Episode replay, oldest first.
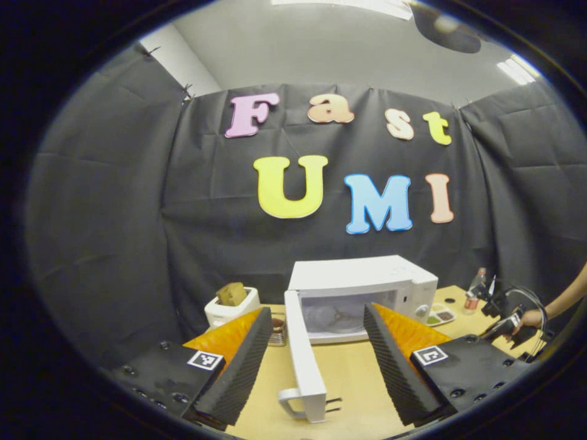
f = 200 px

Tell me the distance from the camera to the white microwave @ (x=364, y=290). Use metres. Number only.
0.460
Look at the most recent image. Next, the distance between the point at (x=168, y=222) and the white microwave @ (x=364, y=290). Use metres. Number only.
0.930
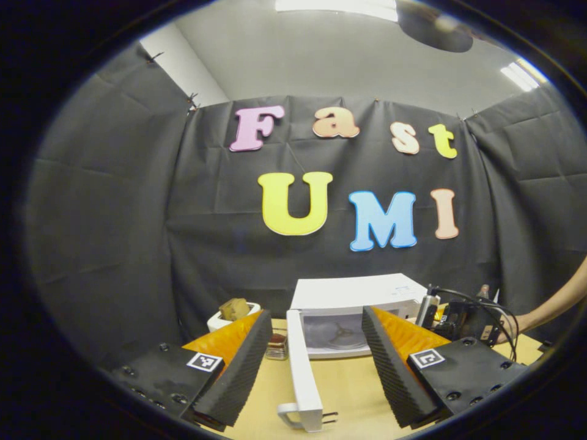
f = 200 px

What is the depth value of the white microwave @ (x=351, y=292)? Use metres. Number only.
0.542
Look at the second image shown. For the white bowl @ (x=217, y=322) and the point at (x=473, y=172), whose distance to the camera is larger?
point at (x=473, y=172)
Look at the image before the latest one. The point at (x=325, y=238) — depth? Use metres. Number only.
0.884
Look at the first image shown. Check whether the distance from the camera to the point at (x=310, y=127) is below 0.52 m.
No.
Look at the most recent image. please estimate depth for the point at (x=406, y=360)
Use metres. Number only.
0.057
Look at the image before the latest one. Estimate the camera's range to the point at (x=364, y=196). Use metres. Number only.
0.860
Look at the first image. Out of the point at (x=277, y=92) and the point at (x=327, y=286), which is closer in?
point at (x=327, y=286)
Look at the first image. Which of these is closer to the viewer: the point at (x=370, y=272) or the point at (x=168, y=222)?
point at (x=370, y=272)
